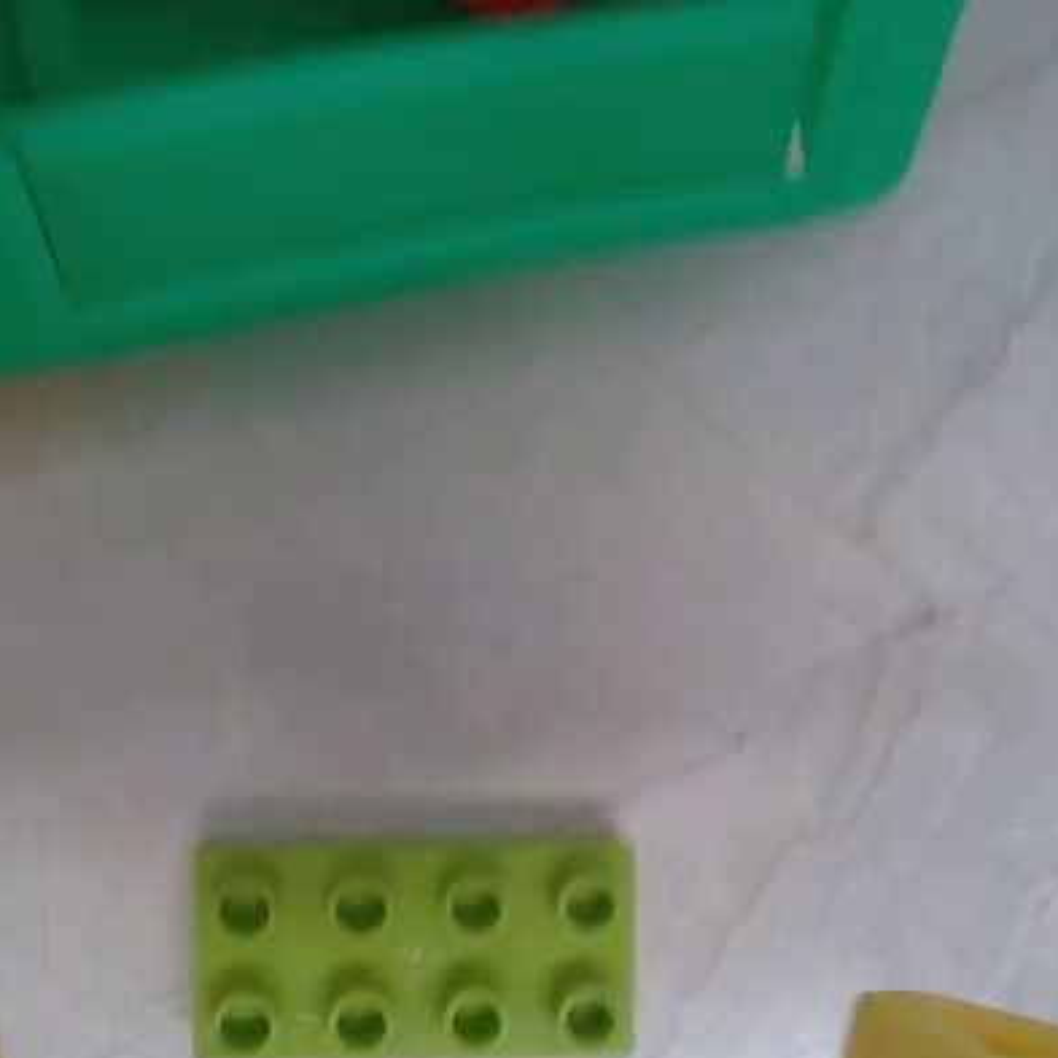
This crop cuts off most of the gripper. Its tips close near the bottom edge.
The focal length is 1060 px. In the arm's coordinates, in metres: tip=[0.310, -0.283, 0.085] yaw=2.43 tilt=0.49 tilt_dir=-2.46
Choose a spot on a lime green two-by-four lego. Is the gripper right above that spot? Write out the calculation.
Lime green two-by-four lego: at (415, 951)
Going straight down, the gripper lands at: (376, 906)
Error right in the image ~ 0.006 m
Error up in the image ~ -0.007 m
Image right, in the arm's axes = (cos(yaw), sin(yaw)) = (cos(2.43), sin(2.43)) = (-0.757, 0.653)
Image up, in the arm's axes = (-sin(yaw), cos(yaw)) = (-0.653, -0.757)
Move = error right * image right + error up * image up = 0.006 * (-0.757, 0.653) + (-0.007) * (-0.653, -0.757) = (0.000, 0.009) m
Target = tip + move = (0.310, -0.283) + (0.000, 0.009) = (0.310, -0.274) m
Length of the move = sqrt(0.000**2 + 0.009**2) = 0.009 m
Lined up (within 0.02 m)? 0.009 < 0.02, so yes
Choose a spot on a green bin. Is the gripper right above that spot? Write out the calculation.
Green bin: at (372, 168)
Going straight down, the gripper lands at: (376, 906)
Error right in the image ~ -0.002 m
Error up in the image ~ 0.089 m
Image right, in the arm's axes = (cos(yaw), sin(yaw)) = (cos(2.43), sin(2.43)) = (-0.757, 0.653)
Image up, in the arm's axes = (-sin(yaw), cos(yaw)) = (-0.653, -0.757)
Move = error right * image right + error up * image up = -0.002 * (-0.757, 0.653) + 0.089 * (-0.653, -0.757) = (-0.057, -0.069) m
Target = tip + move = (0.310, -0.283) + (-0.057, -0.069) = (0.253, -0.352) m
Length of the move = sqrt((-0.057)**2 + (-0.069)**2) = 0.089 m
Lined up (within 0.02 m)? 0.089 >= 0.02, so no
